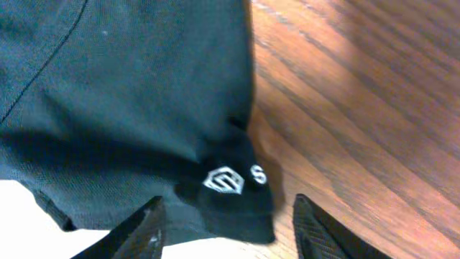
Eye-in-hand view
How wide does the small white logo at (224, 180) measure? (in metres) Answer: 0.013
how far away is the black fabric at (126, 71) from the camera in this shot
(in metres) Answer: 0.122
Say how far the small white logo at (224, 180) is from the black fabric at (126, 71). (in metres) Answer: 0.076
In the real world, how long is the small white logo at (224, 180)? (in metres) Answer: 0.019
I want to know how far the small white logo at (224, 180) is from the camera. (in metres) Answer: 0.116
